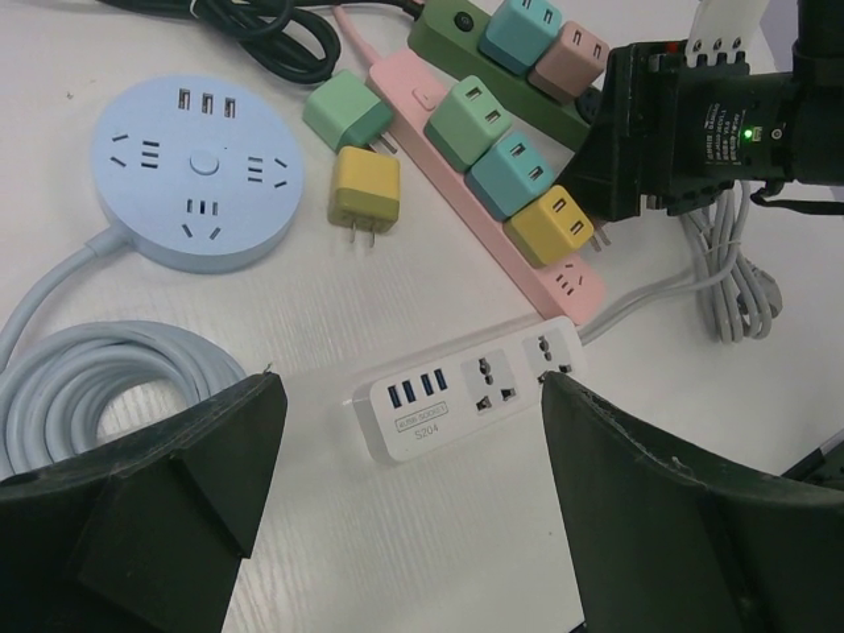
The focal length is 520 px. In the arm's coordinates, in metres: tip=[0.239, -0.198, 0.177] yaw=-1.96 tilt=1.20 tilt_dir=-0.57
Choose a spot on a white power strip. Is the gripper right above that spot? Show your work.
White power strip: at (429, 405)
Where the gripper would land: (300, 420)
Offset right in the image ≈ 0.068 m
Offset up in the image ≈ 0.010 m
Image right, in the arm's axes = (cos(yaw), sin(yaw)) = (cos(-1.96), sin(-1.96)) = (-0.379, -0.925)
Image up, in the arm's axes = (-sin(yaw), cos(yaw)) = (0.925, -0.379)
Move = offset right · image right + offset up · image up = 0.068 · (-0.379, -0.925) + 0.010 · (0.925, -0.379) = (-0.017, -0.067) m
New position = tip + move = (0.239, -0.198) + (-0.017, -0.067) = (0.222, -0.265) m
Distance to move = √((-0.017)² + (-0.067)²) = 0.069 m
Lined up (within 0.02 m)? 0.069 ≥ 0.02, so no
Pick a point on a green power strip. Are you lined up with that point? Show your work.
Green power strip: at (446, 33)
Where the gripper would land: (300, 420)
Offset right in the image ≈ 0.078 m
Offset up in the image ≈ 0.277 m
Image right, in the arm's axes = (cos(yaw), sin(yaw)) = (cos(-1.96), sin(-1.96)) = (-0.379, -0.925)
Image up, in the arm's axes = (-sin(yaw), cos(yaw)) = (0.925, -0.379)
Move = offset right · image right + offset up · image up = 0.078 · (-0.379, -0.925) + 0.277 · (0.925, -0.379) = (0.227, -0.177) m
New position = tip + move = (0.239, -0.198) + (0.227, -0.177) = (0.466, -0.375) m
Distance to move = √(0.227² + (-0.177)²) = 0.288 m
Lined up (within 0.02 m)? 0.288 ≥ 0.02, so no
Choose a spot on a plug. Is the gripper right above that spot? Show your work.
Plug: at (511, 177)
Where the gripper would land: (300, 420)
Offset right in the image ≈ 0.104 m
Offset up in the image ≈ 0.146 m
Image right, in the arm's axes = (cos(yaw), sin(yaw)) = (cos(-1.96), sin(-1.96)) = (-0.379, -0.925)
Image up, in the arm's axes = (-sin(yaw), cos(yaw)) = (0.925, -0.379)
Move = offset right · image right + offset up · image up = 0.104 · (-0.379, -0.925) + 0.146 · (0.925, -0.379) = (0.096, -0.152) m
New position = tip + move = (0.239, -0.198) + (0.096, -0.152) = (0.335, -0.350) m
Distance to move = √(0.096² + (-0.152)²) = 0.180 m
Lined up (within 0.02 m)? 0.180 ≥ 0.02, so no
